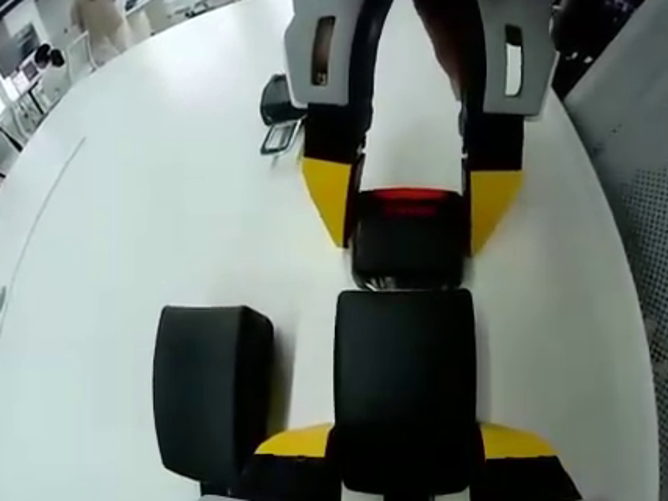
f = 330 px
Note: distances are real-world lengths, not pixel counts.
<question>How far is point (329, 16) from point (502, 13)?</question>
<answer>It's about 0.06 m.</answer>
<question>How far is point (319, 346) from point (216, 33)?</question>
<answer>It's about 0.50 m.</answer>
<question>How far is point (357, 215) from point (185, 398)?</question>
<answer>It's about 0.11 m.</answer>
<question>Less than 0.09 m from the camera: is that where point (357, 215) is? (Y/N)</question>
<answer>N</answer>
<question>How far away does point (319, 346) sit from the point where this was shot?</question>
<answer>It's about 0.15 m away.</answer>
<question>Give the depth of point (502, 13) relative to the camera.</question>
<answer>Somewhere near 0.08 m.</answer>
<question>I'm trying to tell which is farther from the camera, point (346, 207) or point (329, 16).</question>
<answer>It's point (346, 207).</answer>
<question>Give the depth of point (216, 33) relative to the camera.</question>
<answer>I'd say 0.42 m.</answer>
